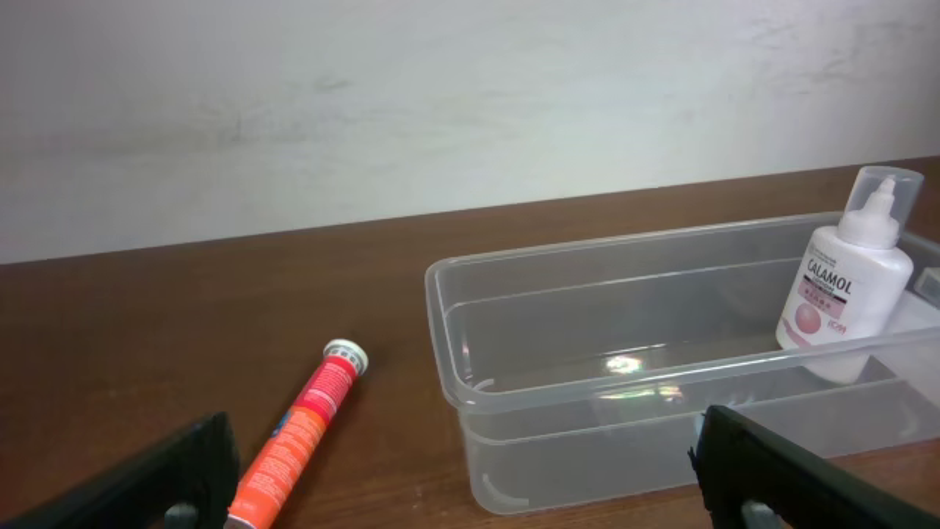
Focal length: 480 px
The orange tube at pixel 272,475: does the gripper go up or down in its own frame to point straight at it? Down
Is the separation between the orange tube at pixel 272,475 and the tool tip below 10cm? No
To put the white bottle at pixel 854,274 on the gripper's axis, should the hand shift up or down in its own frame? Down
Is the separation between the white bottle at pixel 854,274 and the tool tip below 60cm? Yes
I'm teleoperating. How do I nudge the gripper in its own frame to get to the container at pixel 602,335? Right: 9.9cm / down: 13.4cm / forward: 23.1cm
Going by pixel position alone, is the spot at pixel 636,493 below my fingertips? Yes
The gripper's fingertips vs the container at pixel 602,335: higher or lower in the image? Lower
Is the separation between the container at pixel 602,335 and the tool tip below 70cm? Yes
